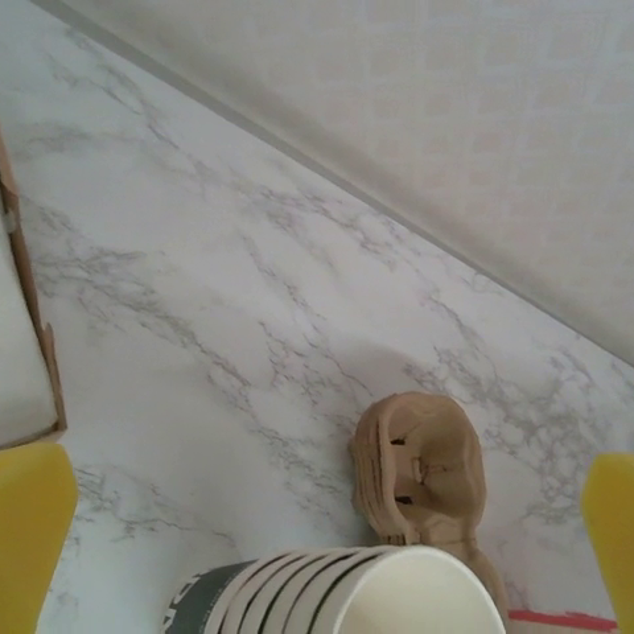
Straight-line range from the fingertips to the carrier near 418,469: 35 cm.
Centering the tool tip on the box near 31,279 calls for a sideways translation of 18 cm to the left.
To be level with the box near 31,279, the gripper must still advance 21 cm.
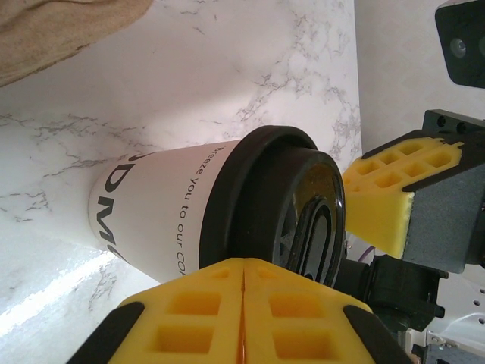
Straight-line range from the fingertips to the round black lid near 292,205: 3 cm.
